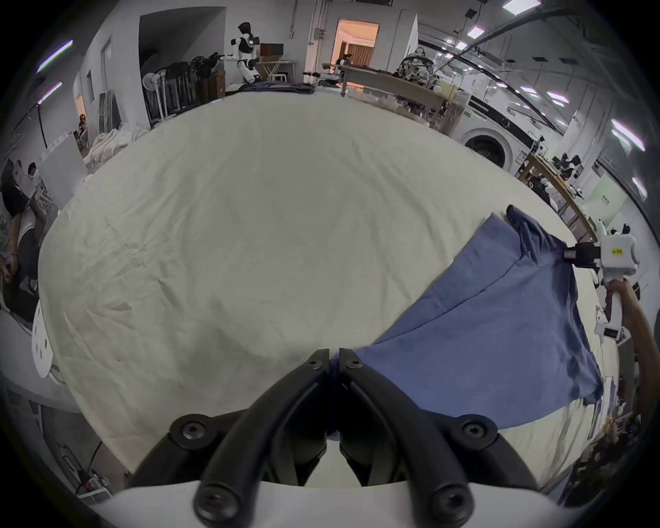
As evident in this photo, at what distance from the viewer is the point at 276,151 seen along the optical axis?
269mm

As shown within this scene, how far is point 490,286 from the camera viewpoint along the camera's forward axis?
0.192m

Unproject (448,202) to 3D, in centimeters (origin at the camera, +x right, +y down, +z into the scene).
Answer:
(19.9, -10.5, 28.3)

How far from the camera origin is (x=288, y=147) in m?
0.281

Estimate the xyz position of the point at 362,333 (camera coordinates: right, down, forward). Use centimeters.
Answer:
(2.6, 5.5, 15.0)

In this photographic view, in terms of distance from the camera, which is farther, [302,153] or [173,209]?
[302,153]

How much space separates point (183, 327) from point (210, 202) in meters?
0.142

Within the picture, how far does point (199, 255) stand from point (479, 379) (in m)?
0.304

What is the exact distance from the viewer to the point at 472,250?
223mm

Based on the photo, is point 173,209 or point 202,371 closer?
point 202,371

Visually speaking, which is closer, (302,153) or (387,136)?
(302,153)

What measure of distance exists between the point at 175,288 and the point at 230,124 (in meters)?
0.386

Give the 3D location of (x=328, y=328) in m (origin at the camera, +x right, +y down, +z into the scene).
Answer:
(-0.001, 0.049, 0.147)

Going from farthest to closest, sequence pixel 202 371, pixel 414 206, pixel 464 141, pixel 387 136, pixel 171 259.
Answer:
pixel 464 141 > pixel 387 136 > pixel 414 206 > pixel 171 259 > pixel 202 371

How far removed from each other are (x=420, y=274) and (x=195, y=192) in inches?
11.09

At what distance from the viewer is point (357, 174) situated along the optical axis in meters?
0.265

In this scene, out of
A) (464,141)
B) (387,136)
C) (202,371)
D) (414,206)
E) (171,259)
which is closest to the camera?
(202,371)

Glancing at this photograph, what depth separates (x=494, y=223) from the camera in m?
0.261

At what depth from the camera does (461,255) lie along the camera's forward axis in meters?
0.214

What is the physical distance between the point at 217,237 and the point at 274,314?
0.316 ft

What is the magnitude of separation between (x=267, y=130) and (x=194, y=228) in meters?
0.270

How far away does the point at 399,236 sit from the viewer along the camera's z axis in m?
0.213

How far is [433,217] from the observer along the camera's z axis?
24.9 centimetres
